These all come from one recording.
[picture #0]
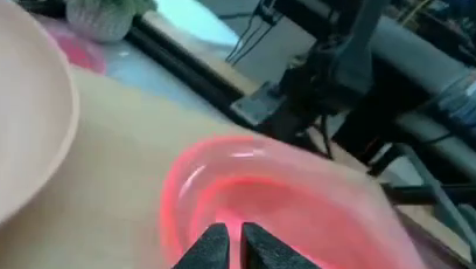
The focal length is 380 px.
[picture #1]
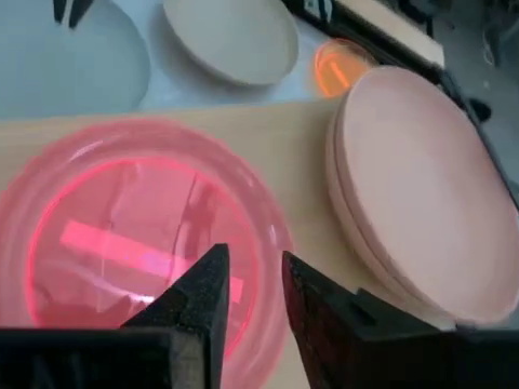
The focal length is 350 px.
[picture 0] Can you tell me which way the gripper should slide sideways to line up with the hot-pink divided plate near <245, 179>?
Right

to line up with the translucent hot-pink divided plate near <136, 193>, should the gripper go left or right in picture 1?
Left

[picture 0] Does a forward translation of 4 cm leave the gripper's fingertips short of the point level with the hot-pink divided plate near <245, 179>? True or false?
True

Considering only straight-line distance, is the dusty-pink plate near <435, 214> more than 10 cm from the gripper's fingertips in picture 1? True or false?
True

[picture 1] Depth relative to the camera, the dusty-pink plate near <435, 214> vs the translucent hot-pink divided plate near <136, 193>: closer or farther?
Farther

